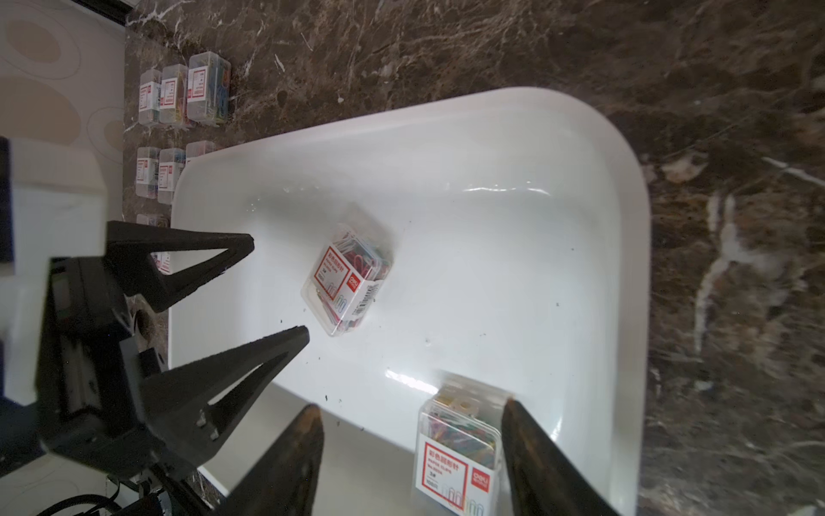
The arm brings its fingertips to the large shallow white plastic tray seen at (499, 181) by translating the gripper 53 millimeters right, 46 millimeters up and 117 millimeters forward.
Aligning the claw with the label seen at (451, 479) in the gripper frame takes 23 millimeters right and 99 millimeters down.
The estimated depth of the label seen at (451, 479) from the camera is 171 millimeters.
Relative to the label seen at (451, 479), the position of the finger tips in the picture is higher.
